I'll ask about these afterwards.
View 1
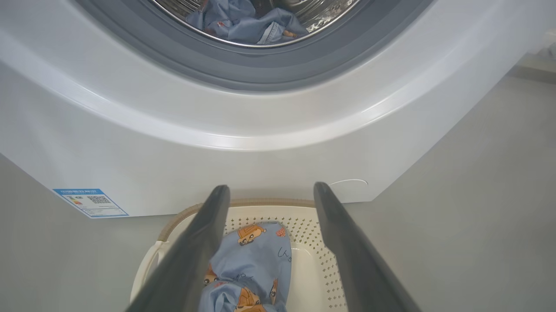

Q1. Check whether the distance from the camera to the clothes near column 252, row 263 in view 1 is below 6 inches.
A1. No.

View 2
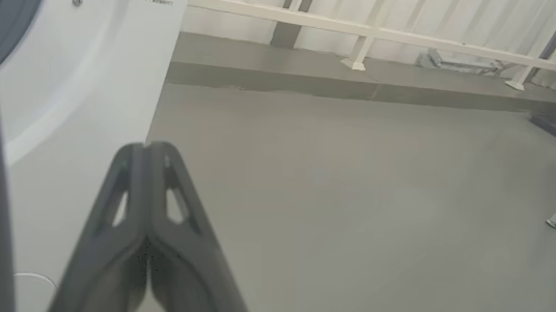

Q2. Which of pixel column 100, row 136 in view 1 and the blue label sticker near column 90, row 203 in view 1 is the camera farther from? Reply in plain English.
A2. The blue label sticker near column 90, row 203 in view 1, by depth.

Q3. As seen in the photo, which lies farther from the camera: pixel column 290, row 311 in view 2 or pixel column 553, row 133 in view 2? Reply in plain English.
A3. Looks like pixel column 553, row 133 in view 2.

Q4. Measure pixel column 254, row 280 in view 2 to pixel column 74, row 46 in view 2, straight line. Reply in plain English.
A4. Around 21.3 inches, point to point.

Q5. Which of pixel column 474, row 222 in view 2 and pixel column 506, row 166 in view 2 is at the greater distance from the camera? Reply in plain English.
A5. Pixel column 506, row 166 in view 2, it's more distant.

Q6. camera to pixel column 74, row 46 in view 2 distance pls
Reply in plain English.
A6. About 16.0 inches from the camera.

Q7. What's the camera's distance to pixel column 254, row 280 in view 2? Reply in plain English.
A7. Close to 33.5 inches.

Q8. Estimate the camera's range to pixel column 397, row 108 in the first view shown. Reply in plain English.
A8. Maybe 10.1 inches.

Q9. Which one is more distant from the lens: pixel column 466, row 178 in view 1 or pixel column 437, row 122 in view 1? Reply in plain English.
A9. I'd go with pixel column 466, row 178 in view 1.

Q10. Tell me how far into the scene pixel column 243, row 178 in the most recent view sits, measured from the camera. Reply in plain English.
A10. Pixel column 243, row 178 in the most recent view sits about 42.8 inches away.

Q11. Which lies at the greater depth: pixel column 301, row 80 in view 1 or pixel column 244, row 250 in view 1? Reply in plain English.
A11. Pixel column 244, row 250 in view 1.

